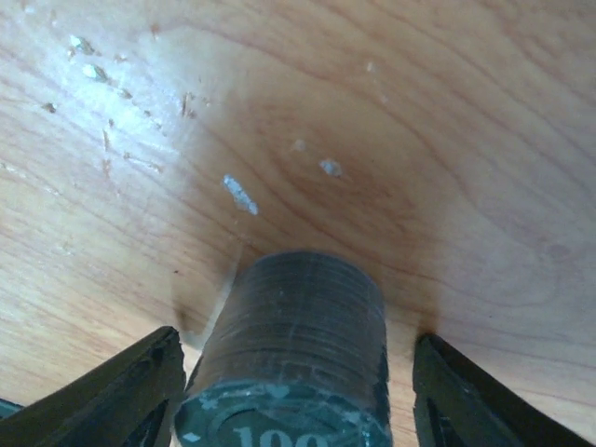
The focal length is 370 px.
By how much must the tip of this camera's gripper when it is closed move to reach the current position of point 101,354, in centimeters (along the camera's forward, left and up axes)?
(1.2, 6.0, -0.7)

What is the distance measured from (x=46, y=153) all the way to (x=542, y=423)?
0.102 metres

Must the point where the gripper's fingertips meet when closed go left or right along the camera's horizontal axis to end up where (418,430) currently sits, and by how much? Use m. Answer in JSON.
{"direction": "right", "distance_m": 0.028}

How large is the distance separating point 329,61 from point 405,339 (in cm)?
6.9

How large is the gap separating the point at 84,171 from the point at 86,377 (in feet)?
0.135

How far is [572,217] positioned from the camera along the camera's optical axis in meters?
0.072

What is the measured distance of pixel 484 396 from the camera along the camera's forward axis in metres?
0.061

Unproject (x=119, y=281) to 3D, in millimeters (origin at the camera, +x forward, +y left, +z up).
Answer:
(92, 45, -15)

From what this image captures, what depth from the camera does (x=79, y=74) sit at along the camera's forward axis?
0.218 ft

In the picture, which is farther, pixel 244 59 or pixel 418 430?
pixel 418 430

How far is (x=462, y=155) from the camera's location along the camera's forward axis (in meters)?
0.068

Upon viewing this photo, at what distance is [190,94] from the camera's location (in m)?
0.067

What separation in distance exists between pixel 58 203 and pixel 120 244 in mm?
16

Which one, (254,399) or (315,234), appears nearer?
(254,399)

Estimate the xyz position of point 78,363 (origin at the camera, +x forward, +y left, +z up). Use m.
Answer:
(0.111, 0.067, -0.044)

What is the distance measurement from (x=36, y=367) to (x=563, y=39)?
156mm

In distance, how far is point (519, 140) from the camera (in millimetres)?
66

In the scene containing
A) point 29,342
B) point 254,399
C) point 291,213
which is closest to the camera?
point 254,399

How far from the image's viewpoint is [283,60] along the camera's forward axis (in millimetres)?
62

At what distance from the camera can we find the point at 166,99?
6.7cm

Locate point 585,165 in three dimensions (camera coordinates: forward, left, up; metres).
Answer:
(0.067, -0.053, 0.010)

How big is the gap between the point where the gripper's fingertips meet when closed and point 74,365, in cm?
7.4

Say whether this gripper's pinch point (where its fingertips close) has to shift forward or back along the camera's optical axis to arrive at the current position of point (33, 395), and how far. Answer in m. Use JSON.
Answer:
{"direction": "forward", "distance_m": 0.026}

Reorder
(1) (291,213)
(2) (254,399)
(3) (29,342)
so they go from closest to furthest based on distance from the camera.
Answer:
(2) (254,399) → (1) (291,213) → (3) (29,342)

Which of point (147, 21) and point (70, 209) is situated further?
point (70, 209)

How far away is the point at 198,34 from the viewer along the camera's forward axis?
0.202 ft

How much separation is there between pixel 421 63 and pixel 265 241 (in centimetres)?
4.7
